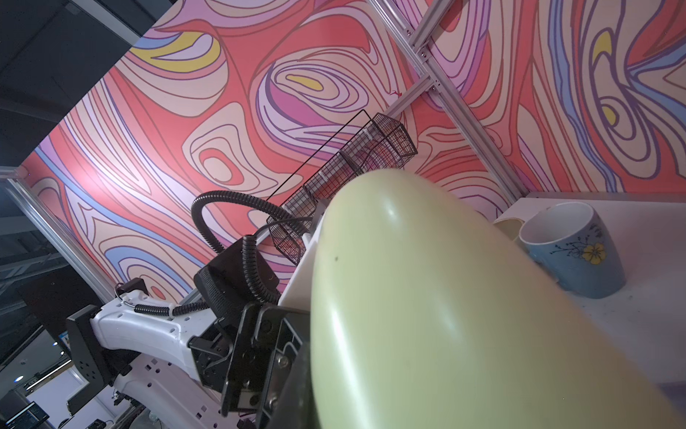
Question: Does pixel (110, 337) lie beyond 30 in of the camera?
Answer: No

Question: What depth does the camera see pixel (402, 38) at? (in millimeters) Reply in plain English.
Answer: The camera sees pixel (402, 38) at a depth of 642 mm.

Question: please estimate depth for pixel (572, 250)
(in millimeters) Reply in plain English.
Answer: From where the picture was taken, pixel (572, 250) is about 318 mm away.

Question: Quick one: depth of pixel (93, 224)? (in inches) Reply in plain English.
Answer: The z-distance from the camera to pixel (93, 224) is 25.3 in.

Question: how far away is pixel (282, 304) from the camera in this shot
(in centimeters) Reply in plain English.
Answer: The depth of pixel (282, 304) is 18.5 cm.

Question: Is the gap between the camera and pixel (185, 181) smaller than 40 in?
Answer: Yes

